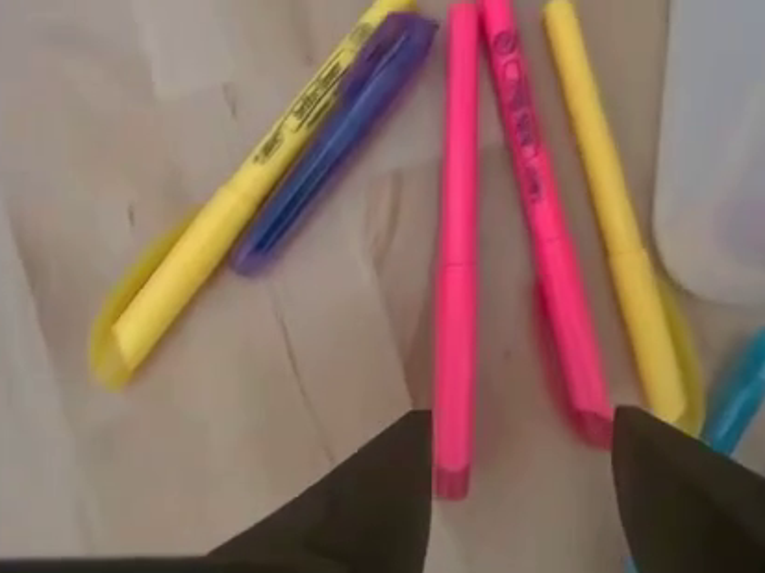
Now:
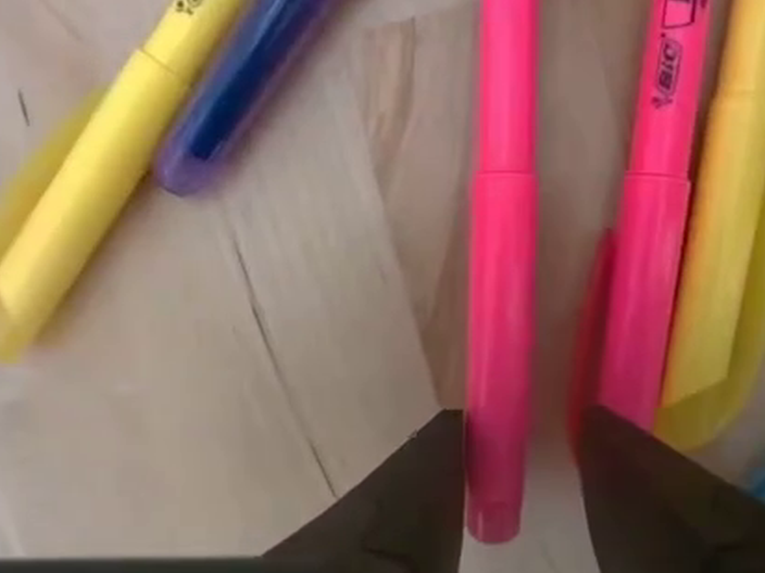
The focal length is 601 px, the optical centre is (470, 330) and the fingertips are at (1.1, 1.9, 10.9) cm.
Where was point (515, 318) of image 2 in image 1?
[466, 351]
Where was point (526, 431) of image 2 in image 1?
[475, 420]
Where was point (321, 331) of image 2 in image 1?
[334, 364]
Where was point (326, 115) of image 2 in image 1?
[342, 227]
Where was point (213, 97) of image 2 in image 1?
[275, 213]
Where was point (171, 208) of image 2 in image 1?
[235, 284]
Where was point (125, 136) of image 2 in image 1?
[213, 236]
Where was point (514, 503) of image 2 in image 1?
[466, 473]
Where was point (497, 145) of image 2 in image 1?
[455, 248]
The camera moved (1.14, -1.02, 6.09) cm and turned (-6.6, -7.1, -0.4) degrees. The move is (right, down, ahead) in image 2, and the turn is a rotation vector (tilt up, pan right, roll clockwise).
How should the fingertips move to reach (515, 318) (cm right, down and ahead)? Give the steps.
Same point in image 1: (466, 351)
Lens distortion: small
Without the rotation = (466, 351) rotated by (6.6, 7.1, 0.4) degrees = (541, 282)
Parallax in y = 282 - 318 = -36 px
Pixels from centre = 282 - 330 = -48 px
Depth = (focal length * move down - pixels from centre * move ahead) / parallax = (601 * (-1.02) - (-48) * 6.09) / (-36) = (-613.02 - (-292.32)) / (-36) = -320.7 / (-36) = 8.9 cm
Right of the camera = (x - centre x) * depth / focal length = (515 - 470) * 8.9 / 601 = 0.7 cm
Down from the camera = (y - centre y) * depth / focal length = (318 - 330) * 8.9 / 601 = -0.2 cm
Offset = (right, down, depth) - fingertips = (0.7, -0.2, 8.9) - (1.1, 1.9, 10.9) = (-0.4, -2.1, -2.0) cm
If I closed now, would that point be between the fingertips? no
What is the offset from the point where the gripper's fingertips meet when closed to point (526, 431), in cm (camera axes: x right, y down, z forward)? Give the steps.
Same point in image 1: (475, 420)
Lens distortion: small
Without the rotation = (475, 420) rotated by (6.6, 7.1, 0.4) degrees = (549, 351)
Parallax in y = 351 - 431 = -80 px
Pixels from centre = 351 - 330 = 21 px
Depth = (focal length * move down - pixels from centre * move ahead) / parallax = (601 * (-1.02) - 21 * 6.09) / (-80) = (-613.02 - 127.89) / (-80) = -740.91 / (-80) = 9.3 cm
Right of the camera = (x - centre x) * depth / focal length = (526 - 470) * 9.3 / 601 = 0.9 cm
Down from the camera = (y - centre y) * depth / focal length = (431 - 330) * 9.3 / 601 = 1.6 cm
Offset = (right, down, depth) - fingertips = (0.9, 1.6, 9.3) - (1.1, 1.9, 10.9) = (-0.2, -0.3, -1.6) cm
If I closed now, would that point be between the fingertips? yes
